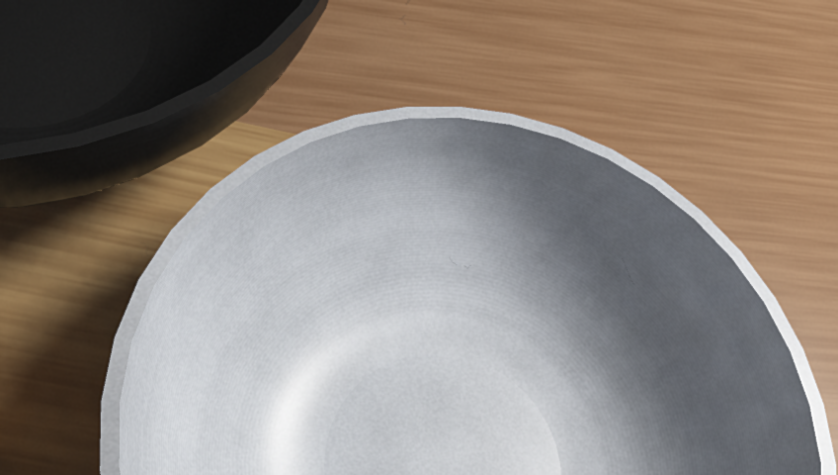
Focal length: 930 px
Q: Can you tell me which is farther away, the spot at (22, 120) or the spot at (200, 340)?
A: the spot at (22, 120)
Q: Can you tell me which is farther away, the spot at (136, 411) or the spot at (411, 205)?
A: the spot at (411, 205)
Q: From where this photo was taken, how far away is the spot at (563, 142)?
A: 8.0 in
Q: Report the depth value at the spot at (402, 303).
A: 8.6 in
Q: Depth reading at the spot at (50, 295)?
A: 8.3 in
Q: Any idea how far the spot at (402, 303) is from the spot at (563, 142)?
A: 2.1 in
